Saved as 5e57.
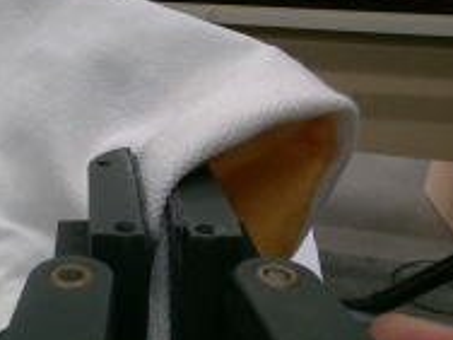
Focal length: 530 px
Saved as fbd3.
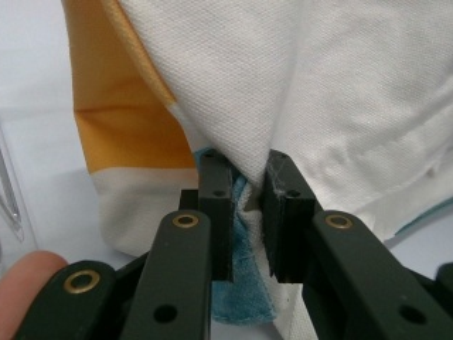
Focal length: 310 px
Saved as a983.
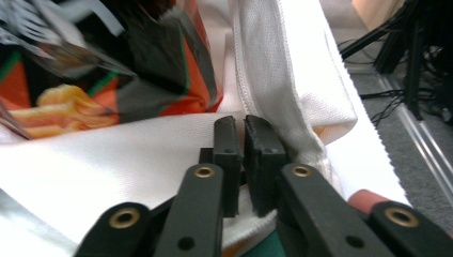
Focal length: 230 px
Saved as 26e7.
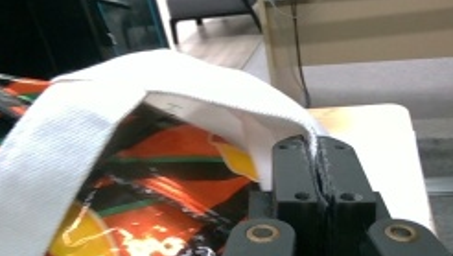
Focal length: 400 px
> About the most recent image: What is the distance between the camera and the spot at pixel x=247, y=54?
9.6 ft
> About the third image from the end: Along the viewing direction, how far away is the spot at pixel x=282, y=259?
0.3 ft
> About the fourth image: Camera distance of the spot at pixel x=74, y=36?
5.2 ft
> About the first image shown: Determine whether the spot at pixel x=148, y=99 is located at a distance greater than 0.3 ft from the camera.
yes
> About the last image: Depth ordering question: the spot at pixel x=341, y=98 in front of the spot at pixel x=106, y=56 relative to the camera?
no
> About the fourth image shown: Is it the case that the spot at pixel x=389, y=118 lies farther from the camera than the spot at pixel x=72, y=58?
no
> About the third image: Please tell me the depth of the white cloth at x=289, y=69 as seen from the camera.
0.3 ft
